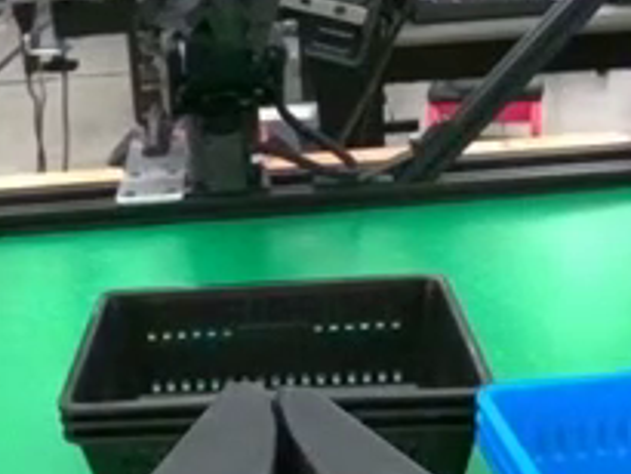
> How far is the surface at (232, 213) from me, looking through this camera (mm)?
Approximately 739 mm.
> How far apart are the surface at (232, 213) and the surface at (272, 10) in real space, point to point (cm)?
Best guess: 21 cm.
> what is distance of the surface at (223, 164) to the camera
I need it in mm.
The depth is 748 mm.
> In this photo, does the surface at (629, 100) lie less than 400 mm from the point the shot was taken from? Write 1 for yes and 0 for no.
0
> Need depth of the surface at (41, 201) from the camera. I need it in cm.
I'd say 78 cm.
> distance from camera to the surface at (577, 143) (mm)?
The depth is 849 mm.
